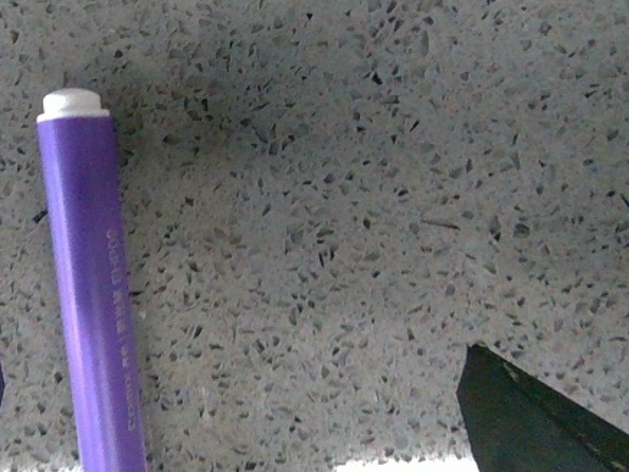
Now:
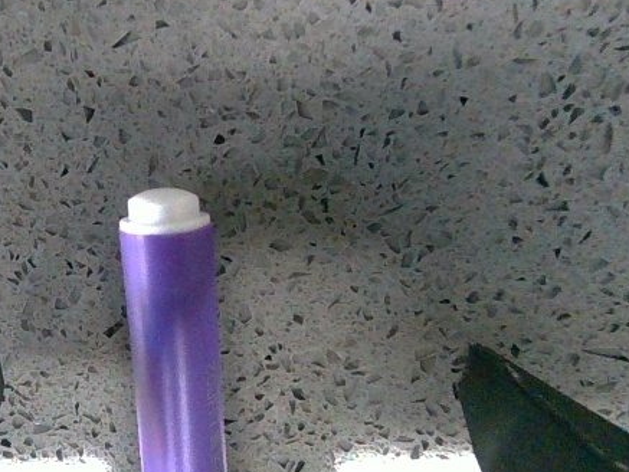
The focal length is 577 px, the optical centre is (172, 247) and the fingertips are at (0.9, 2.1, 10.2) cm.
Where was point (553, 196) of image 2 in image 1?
[386, 92]
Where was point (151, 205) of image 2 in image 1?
[60, 97]
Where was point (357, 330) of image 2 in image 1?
[238, 209]
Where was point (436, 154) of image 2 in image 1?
[291, 60]
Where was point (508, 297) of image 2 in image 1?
[358, 177]
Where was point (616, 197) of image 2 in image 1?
[436, 92]
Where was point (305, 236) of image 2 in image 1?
[191, 131]
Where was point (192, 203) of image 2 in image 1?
[93, 98]
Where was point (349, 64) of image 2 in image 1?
out of view
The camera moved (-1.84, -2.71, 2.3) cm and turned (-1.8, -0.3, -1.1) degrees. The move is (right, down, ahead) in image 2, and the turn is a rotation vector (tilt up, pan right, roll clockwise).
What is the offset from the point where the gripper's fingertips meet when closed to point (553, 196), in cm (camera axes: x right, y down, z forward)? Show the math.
Same point in image 1: (386, 92)
Lens distortion: small
With the camera's turn undone = (386, 92) rotated by (1.8, 0.3, 1.1) degrees = (395, 76)
Shift in x = 395 - 553 = -158 px
Pixels from centre = 395 - 172 = 223 px
Depth = (focal length * move right - pixels from centre * move ahead) / shift = (577 * (-1.84) - 223 * 2.3) / (-158) = (-1061.68 - 512.9) / (-158) = -1574.58 / (-158) = 10.0 cm
Right of the camera = (x - centre x) * depth / focal length = (553 - 172) * 10.0 / 577 = 6.6 cm
Down from the camera = (y - centre y) * depth / focal length = (196 - 247) * 10.0 / 577 = -0.9 cm
From the fingertips = (right, down, depth) - fingertips = (6.6, -0.9, 10.0) - (0.9, 2.1, 10.2) = (5.7, -3.0, -0.2) cm
Would closing now pinch that exact spot? no
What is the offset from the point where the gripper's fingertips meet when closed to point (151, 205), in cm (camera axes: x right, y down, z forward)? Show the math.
Same point in image 1: (60, 97)
Lens distortion: small
With the camera's turn undone = (60, 97) rotated by (1.8, 0.3, 1.1) degrees = (65, 76)
Shift in y = 76 - 205 = -129 px
Pixels from centre = 76 - 247 = -171 px
Depth = (focal length * move down - pixels from centre * move ahead) / shift = (577 * (-2.71) - (-171) * 2.3) / (-129) = (-1563.67 - (-393.3)) / (-129) = -1170.37 / (-129) = 9.1 cm
Right of the camera = (x - centre x) * depth / focal length = (151 - 172) * 9.1 / 577 = -0.3 cm
Down from the camera = (y - centre y) * depth / focal length = (205 - 247) * 9.1 / 577 = -0.7 cm
From the fingertips = (right, down, depth) - fingertips = (-0.3, -0.7, 9.1) - (0.9, 2.1, 10.2) = (-1.2, -2.8, -1.1) cm
Would closing now pinch that exact spot? no
